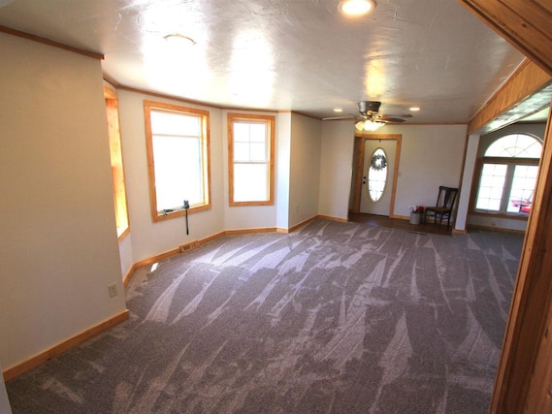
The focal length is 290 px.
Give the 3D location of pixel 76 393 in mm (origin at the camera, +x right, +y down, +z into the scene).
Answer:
(-1325, 1236, 1917)

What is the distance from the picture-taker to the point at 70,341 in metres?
2.31

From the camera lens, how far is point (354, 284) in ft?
11.5

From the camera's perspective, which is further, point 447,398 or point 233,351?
point 233,351

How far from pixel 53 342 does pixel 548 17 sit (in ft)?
10.3

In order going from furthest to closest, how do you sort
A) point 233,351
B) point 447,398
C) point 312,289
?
point 312,289, point 233,351, point 447,398

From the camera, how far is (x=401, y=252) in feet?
15.2

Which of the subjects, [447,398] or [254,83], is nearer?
[447,398]

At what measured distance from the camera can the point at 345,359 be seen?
7.44 feet

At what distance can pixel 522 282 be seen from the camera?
1.22 meters

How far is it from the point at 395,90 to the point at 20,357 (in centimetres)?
396

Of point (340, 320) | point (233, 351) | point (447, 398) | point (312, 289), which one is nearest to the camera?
point (447, 398)

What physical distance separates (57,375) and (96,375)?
0.87 ft

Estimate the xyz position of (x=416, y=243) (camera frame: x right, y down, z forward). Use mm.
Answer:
(2531, 662, 5113)

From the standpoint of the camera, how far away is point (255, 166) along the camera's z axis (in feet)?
17.3

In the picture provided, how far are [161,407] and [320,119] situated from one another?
5685 mm

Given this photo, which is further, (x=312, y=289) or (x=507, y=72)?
(x=312, y=289)

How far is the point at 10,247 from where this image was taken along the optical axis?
1908mm

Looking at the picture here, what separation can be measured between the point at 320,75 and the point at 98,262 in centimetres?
249

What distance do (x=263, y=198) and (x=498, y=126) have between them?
375 centimetres

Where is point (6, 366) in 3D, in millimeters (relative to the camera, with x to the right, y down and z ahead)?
(-1842, 1087, 1980)

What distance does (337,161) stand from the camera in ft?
21.2

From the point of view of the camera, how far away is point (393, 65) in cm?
214
